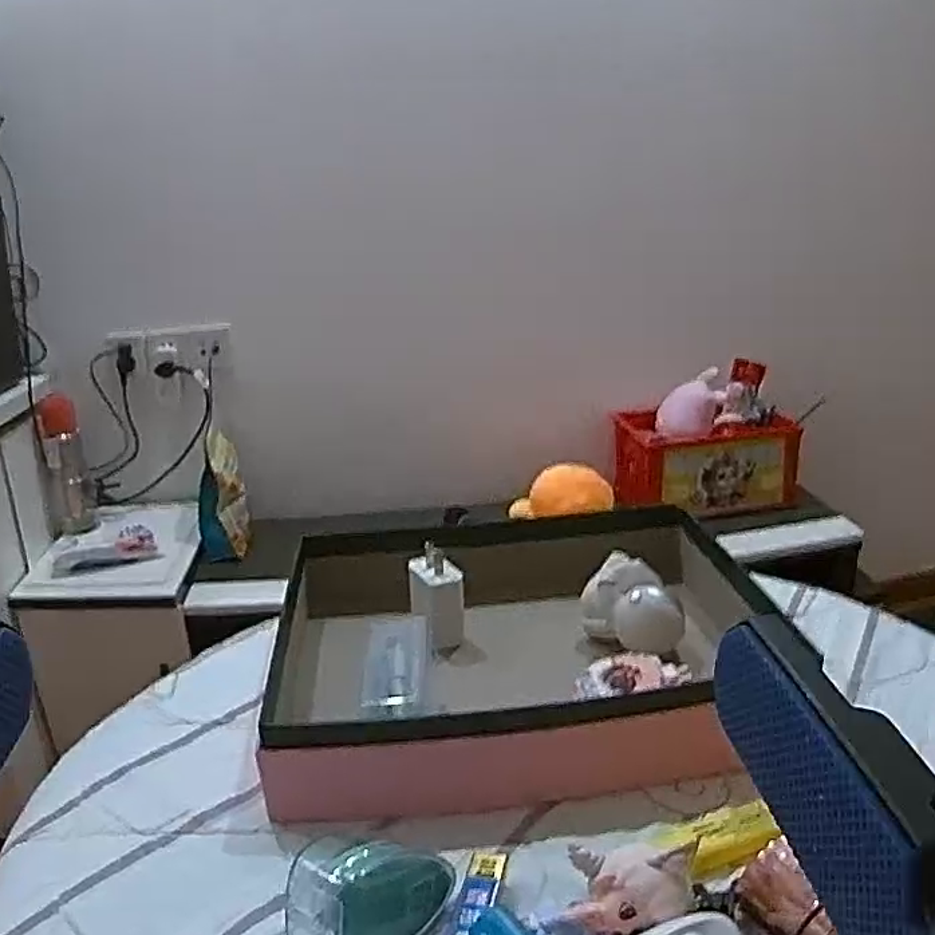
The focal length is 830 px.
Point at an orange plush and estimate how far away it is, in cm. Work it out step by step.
Location: (568, 490)
Endpoints: (529, 492), (611, 484)
Size in the image = √((611 − 529)² + (492 − 484)²) = 82 px
True size ≈ 13.8 cm
Distance from the camera = focal length × true size ÷ size in the image = 830 × 13.8 ÷ 82 = 139.7 cm
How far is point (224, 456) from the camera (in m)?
1.441
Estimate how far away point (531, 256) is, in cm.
149.1
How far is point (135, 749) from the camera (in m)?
0.408
